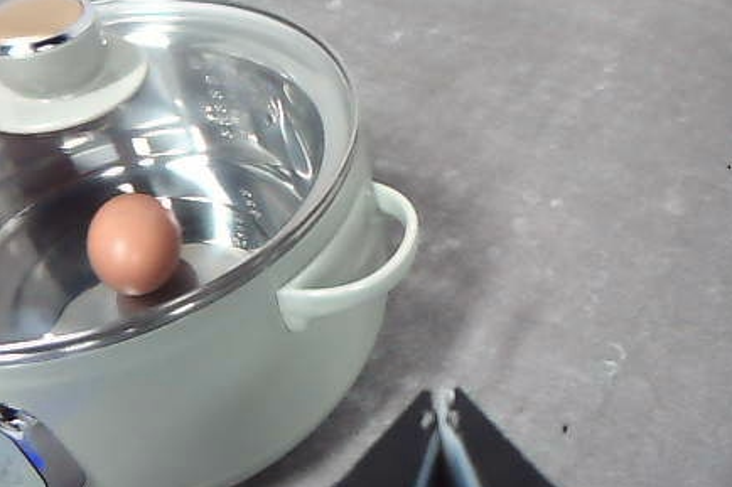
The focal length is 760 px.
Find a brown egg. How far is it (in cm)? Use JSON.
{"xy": [134, 235], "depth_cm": 36.1}
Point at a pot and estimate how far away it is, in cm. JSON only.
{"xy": [59, 398], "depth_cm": 26.6}
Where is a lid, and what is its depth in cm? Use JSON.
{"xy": [204, 105], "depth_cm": 40.9}
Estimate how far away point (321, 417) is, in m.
0.353
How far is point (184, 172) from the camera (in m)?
0.423
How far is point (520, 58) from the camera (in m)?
0.610
